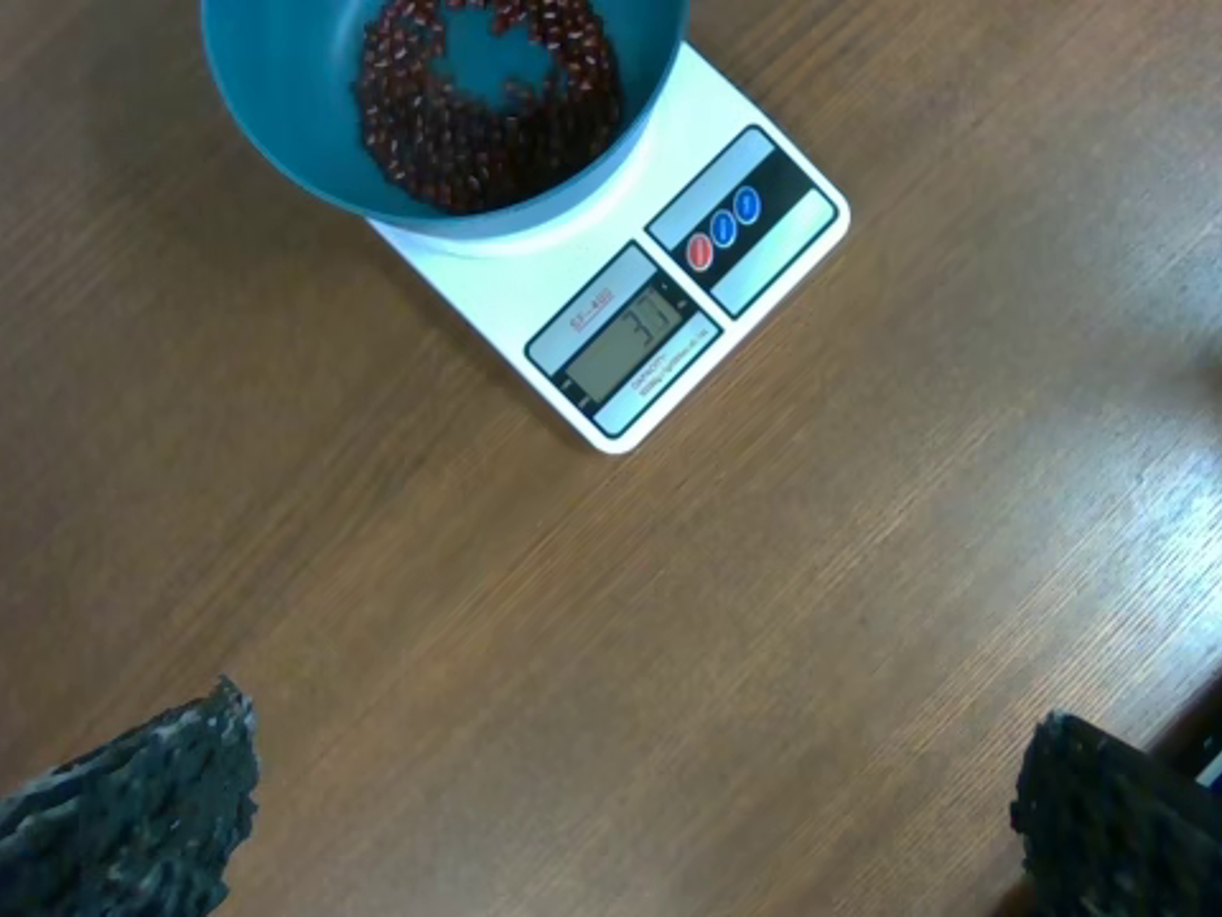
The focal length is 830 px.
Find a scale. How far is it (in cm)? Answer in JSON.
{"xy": [612, 296], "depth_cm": 35.2}
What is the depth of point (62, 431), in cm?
37.3
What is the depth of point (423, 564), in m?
0.364
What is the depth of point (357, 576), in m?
0.365
